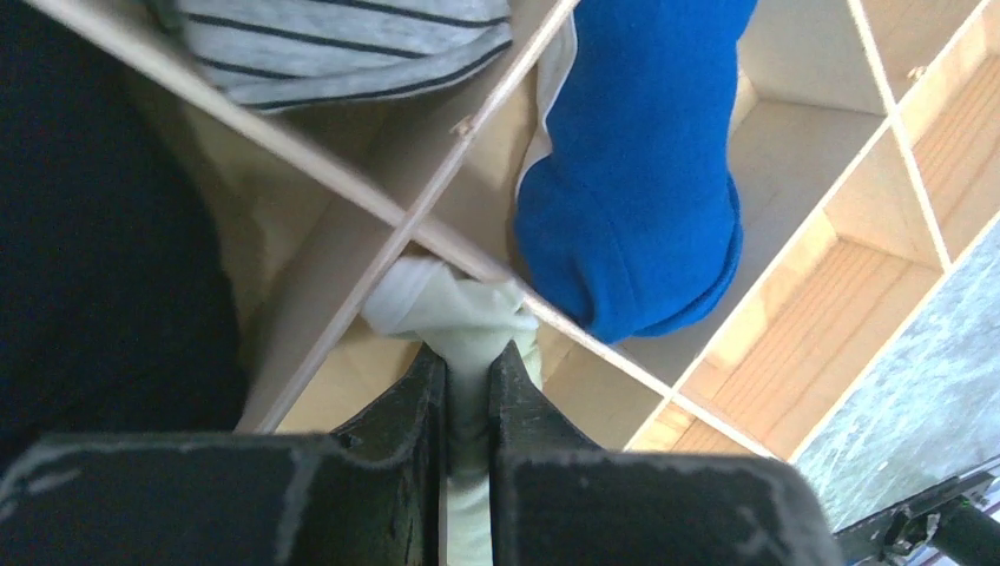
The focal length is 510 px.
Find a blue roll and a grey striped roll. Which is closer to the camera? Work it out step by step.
Blue roll: pixel (638, 201), depth ≈ 12.6 cm
Grey striped roll: pixel (343, 40), depth ≈ 7.8 cm
Comparison: 7.8 < 12.6
Closer to the camera: grey striped roll
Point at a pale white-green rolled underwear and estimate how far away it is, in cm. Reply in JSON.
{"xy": [454, 311], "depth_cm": 11.4}
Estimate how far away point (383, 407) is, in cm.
9.1
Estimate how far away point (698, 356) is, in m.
0.163
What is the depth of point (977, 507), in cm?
55.3
